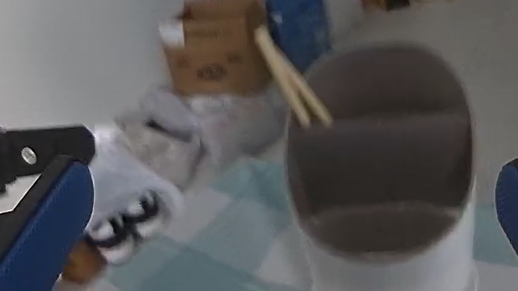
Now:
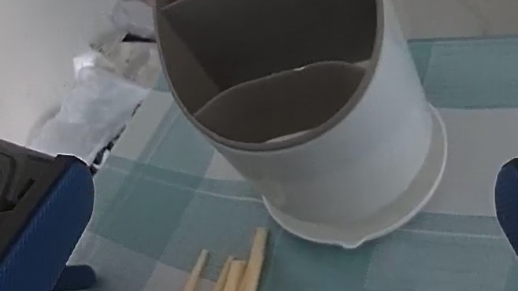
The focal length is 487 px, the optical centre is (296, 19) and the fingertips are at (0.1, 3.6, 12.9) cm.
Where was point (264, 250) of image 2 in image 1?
out of view
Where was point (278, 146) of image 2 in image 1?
[372, 260]
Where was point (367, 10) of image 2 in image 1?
[462, 173]
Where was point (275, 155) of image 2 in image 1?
[359, 267]
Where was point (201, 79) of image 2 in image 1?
[305, 196]
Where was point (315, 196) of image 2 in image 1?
out of view
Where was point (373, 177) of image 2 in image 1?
out of view
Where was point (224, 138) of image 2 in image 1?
[329, 246]
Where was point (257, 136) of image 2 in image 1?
[352, 248]
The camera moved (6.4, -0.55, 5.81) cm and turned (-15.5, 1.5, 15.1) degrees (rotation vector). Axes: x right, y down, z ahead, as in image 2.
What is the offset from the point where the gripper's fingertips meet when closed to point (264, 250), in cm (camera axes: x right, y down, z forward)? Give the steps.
Match in image 1: out of view, so can't triangulate
Depth ~ 26.5 cm
Right of the camera ~ -1.9 cm
Down from the camera ~ 13.7 cm
From the fingertips = (right, down, depth) - fingertips = (-1.9, 13.7, 26.5) - (0.1, 3.6, 12.9) = (-2.0, 10.1, 13.6) cm
Would closing now pinch that exact spot? no
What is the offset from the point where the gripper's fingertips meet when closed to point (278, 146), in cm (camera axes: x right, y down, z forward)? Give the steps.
Match in image 1: (372, 260)
Lens distortion: too large to triangulate
Depth ~ 19.2 cm
Right of the camera ~ -0.7 cm
Down from the camera ~ 5.2 cm
From the fingertips = (right, down, depth) - fingertips = (-0.7, 5.2, 19.2) - (0.1, 3.6, 12.9) = (-0.8, 1.6, 6.3) cm
Would closing now pinch that exact spot? no
